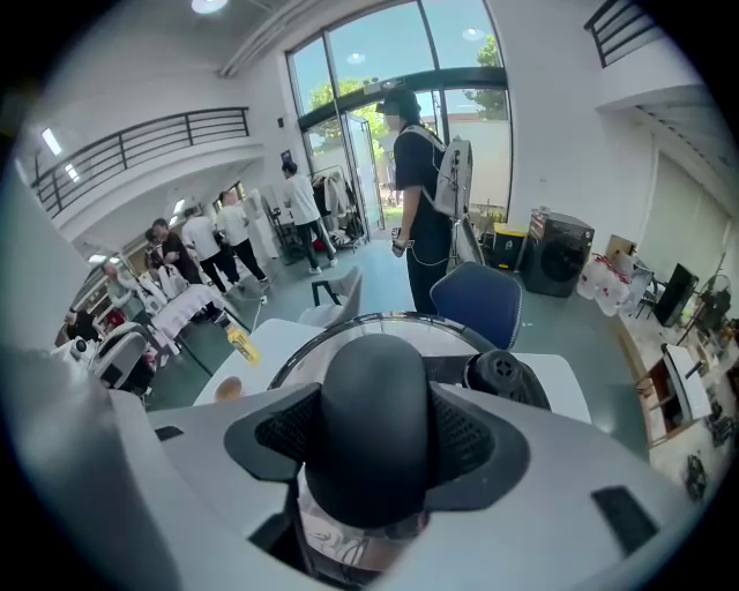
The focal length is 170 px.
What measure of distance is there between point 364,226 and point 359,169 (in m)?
1.202

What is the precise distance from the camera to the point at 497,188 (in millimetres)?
2182

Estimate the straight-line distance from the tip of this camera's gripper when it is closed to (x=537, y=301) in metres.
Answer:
2.536

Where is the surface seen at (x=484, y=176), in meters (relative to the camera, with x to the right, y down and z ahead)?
(1.742, -1.966, 2.161)

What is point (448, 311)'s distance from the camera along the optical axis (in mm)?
879

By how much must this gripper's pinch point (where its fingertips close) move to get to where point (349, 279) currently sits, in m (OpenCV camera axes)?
(-0.158, -0.182, 1.024)

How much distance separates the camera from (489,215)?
7.786ft

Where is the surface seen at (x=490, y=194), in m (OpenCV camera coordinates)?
(1.880, -1.715, 2.286)

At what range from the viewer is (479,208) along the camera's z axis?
97.19 inches

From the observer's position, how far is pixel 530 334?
4.610 feet

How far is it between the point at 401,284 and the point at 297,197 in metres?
2.044

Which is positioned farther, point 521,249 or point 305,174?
point 305,174

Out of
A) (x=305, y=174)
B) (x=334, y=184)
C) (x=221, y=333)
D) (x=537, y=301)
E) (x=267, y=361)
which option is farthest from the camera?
(x=305, y=174)

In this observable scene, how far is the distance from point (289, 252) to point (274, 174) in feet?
6.549

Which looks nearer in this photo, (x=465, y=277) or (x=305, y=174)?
(x=465, y=277)

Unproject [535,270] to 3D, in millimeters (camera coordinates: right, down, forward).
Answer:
(1928, -350, 1649)

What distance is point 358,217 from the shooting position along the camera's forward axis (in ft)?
11.401

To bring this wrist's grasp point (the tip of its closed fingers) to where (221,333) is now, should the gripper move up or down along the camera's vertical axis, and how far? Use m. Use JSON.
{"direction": "down", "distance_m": 0.468}

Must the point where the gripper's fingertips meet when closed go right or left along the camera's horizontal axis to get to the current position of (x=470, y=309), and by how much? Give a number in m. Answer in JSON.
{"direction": "right", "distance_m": 0.463}

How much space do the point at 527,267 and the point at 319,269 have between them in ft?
10.751

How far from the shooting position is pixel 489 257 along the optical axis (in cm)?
234.5

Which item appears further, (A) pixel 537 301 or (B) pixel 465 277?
(A) pixel 537 301

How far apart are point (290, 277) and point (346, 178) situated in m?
2.285

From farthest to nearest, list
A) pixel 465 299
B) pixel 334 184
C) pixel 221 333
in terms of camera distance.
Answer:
pixel 334 184, pixel 221 333, pixel 465 299

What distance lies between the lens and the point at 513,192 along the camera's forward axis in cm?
201.6

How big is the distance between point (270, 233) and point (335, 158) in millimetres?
2467

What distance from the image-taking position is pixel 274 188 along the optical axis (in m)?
3.640
